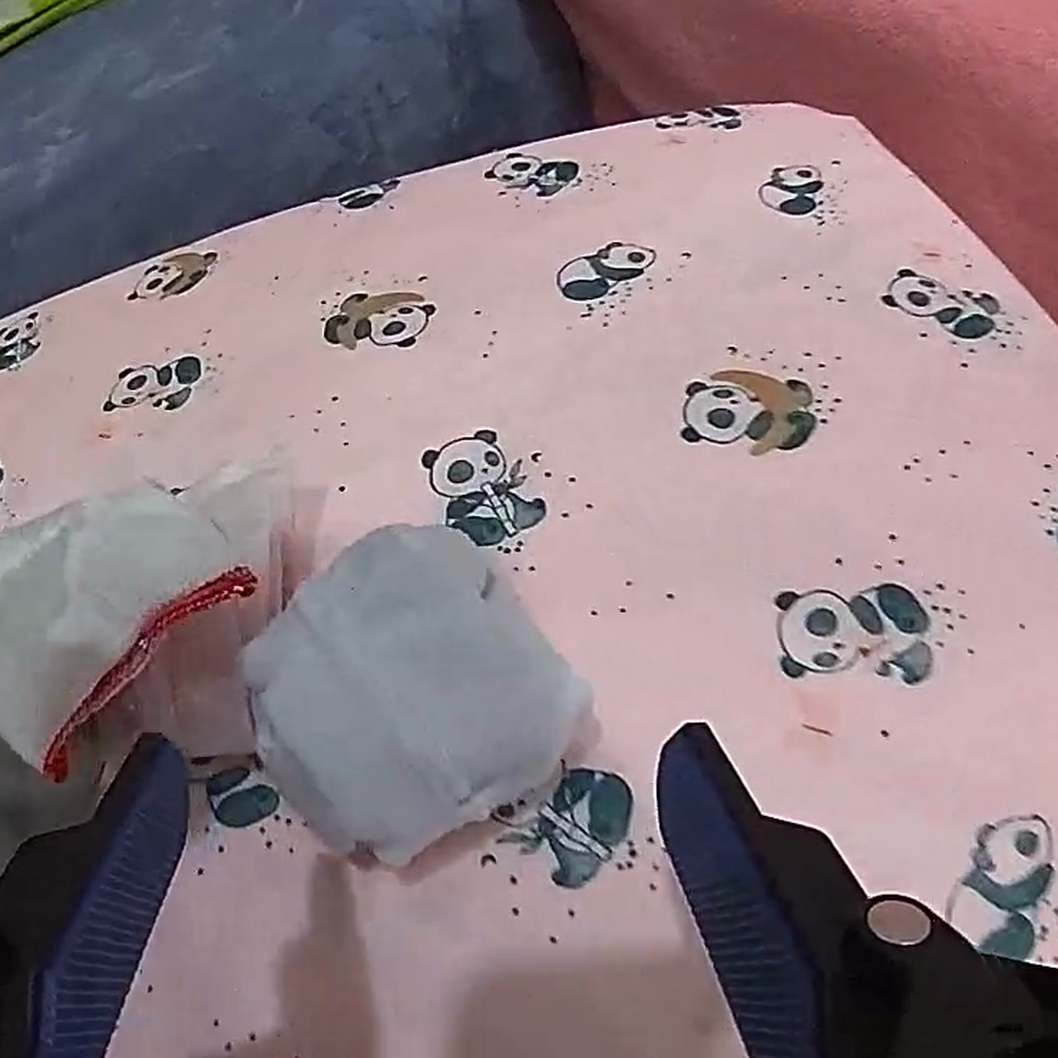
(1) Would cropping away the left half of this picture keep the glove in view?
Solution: no
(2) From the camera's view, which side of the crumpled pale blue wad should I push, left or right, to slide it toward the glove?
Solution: right
